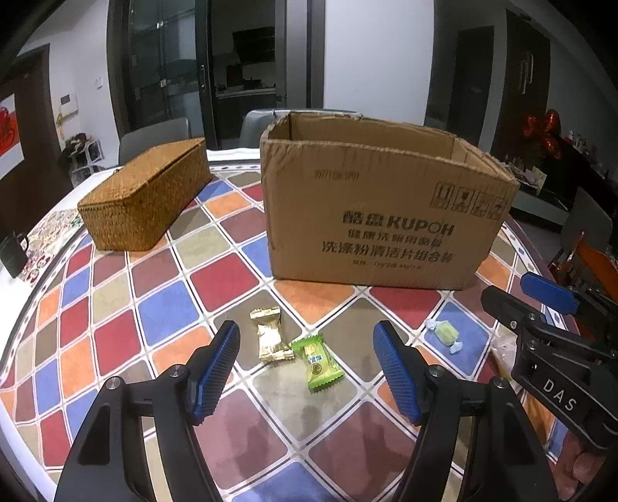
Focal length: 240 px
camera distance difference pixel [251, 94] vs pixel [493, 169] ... 238.6 cm
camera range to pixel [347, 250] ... 21.5 cm
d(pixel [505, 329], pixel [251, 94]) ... 347.1 cm
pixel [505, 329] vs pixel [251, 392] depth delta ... 2.9 cm
